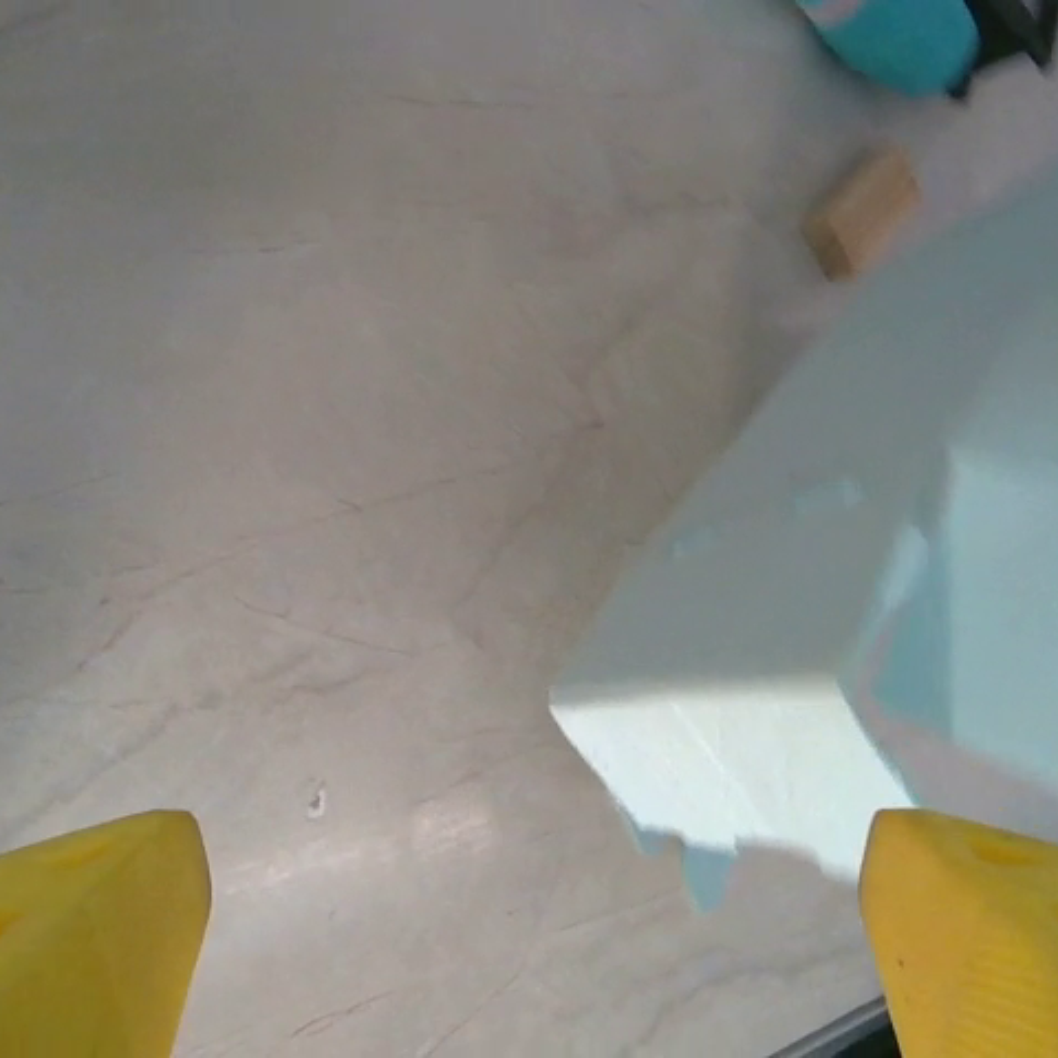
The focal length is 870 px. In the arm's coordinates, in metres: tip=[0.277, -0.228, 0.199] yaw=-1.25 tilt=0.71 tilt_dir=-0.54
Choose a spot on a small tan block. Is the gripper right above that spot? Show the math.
Small tan block: pixel (860, 212)
Spot straight below the gripper: (178, 651)
Gap right in the image: about 0.269 m
Gap up in the image: about 0.165 m
Image right, in the arm's axes = (cos(yaw), sin(yaw)) = (cos(-1.25), sin(-1.25)) = (0.315, -0.949)
Image up, in the arm's axes = (-sin(yaw), cos(yaw)) = (0.949, 0.315)
Move = gap right * image right + gap up * image up = 0.269 * (0.315, -0.949) + 0.165 * (0.949, 0.315) = (0.241, -0.203) m
New position = tip + move = (0.277, -0.228) + (0.241, -0.203) = (0.518, -0.431) m
Distance to move = sqrt(0.241^2 + (-0.203)^2) = 0.315 m
Lined up (within 0.02 m)? 0.315 >= 0.02, so no
